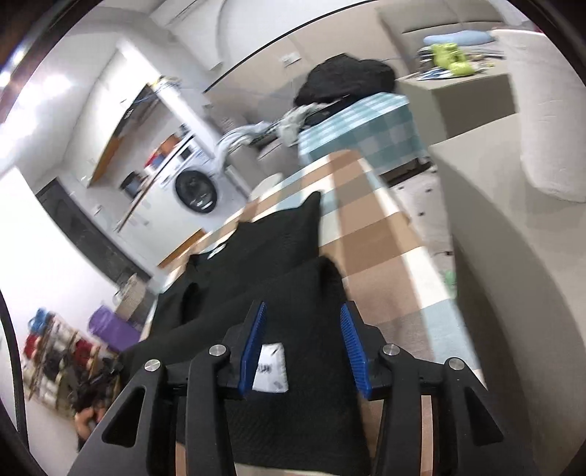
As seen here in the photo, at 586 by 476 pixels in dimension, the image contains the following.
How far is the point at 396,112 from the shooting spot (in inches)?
32.03

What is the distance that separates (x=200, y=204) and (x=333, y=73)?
1.784m

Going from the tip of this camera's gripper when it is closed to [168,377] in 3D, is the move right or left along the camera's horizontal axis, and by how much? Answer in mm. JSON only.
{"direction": "left", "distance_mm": 52}

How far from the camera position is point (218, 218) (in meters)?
2.338

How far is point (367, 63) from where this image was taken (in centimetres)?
112.2

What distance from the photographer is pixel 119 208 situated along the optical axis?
7.188ft

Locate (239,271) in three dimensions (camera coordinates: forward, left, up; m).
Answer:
(0.370, 0.105, -0.032)

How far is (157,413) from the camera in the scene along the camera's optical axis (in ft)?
0.150

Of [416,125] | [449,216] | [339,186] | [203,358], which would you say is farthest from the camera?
[416,125]

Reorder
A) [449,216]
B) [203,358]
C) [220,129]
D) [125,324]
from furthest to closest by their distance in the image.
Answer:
[220,129], [125,324], [449,216], [203,358]

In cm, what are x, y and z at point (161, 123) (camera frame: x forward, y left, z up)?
(186.4, 158.7, 145.4)

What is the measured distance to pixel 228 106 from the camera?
188.6 cm

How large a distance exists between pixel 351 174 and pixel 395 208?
156mm

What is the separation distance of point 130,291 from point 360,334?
1.818m

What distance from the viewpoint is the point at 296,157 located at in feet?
5.315

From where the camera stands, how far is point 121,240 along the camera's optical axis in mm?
2262

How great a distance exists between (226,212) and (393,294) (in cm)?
235.5

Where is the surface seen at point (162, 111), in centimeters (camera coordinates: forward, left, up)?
(178.1, 156.0, 157.3)

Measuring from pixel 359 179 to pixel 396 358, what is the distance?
1.140 ft

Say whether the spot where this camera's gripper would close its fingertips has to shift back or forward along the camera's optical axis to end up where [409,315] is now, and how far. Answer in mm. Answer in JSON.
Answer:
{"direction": "forward", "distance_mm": 45}

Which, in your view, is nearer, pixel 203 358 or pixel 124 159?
pixel 203 358

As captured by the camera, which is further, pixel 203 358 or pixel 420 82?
pixel 420 82

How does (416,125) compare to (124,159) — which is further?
(124,159)

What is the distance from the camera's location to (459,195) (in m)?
0.199

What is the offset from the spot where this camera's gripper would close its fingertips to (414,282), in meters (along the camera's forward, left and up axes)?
(0.061, -0.104, 0.009)

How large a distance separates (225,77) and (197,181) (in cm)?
120.6

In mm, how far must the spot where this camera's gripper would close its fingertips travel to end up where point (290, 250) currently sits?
189
